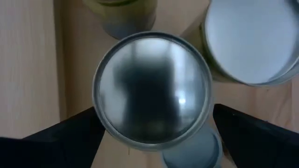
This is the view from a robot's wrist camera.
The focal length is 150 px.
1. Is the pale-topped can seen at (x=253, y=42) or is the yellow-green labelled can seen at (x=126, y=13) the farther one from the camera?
the yellow-green labelled can
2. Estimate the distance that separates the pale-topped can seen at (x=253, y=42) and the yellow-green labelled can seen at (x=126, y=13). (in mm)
roughly 80 mm
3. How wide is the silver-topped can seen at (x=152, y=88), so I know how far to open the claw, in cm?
roughly 6.1 cm
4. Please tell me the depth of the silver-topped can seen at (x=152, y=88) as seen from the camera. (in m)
roughly 0.077 m
